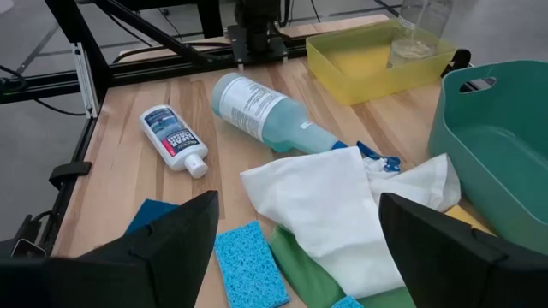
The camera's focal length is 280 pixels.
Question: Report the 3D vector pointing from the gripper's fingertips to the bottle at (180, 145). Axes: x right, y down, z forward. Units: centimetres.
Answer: (-16.1, -3.5, 33.6)

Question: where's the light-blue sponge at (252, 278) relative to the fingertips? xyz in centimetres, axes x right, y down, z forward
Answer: (-3.6, 12.1, 20.7)

